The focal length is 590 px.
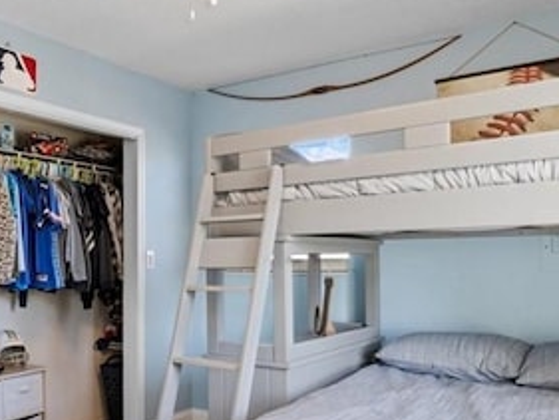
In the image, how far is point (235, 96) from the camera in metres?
4.28

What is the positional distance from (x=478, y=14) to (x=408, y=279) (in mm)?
1424

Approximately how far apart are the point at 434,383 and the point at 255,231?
3.46ft

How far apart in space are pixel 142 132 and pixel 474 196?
2.33m

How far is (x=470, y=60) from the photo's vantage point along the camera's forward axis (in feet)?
11.5

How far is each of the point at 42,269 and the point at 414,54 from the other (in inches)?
100

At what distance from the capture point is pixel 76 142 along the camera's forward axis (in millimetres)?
4305

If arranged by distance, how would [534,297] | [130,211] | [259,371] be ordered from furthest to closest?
[130,211] > [534,297] > [259,371]

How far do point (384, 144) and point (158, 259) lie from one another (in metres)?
1.64

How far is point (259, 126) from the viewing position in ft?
13.6

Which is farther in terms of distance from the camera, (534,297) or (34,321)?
(34,321)

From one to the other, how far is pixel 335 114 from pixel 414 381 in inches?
71.0

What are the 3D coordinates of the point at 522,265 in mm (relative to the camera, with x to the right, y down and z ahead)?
(1210, 303, 3258)

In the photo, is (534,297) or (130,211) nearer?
(534,297)

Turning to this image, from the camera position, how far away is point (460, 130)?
3.43 m

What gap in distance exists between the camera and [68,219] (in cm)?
361

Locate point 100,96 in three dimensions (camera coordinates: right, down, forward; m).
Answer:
(-1.12, -0.70, 3.57)

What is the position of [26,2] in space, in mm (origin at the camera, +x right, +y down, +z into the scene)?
(-1237, -1005, 2794)

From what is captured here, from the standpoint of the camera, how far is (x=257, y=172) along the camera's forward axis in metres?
2.62

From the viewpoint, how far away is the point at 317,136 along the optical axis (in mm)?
2584

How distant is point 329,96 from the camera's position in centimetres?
391

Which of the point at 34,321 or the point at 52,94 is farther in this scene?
the point at 34,321

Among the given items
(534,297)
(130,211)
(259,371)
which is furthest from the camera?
(130,211)
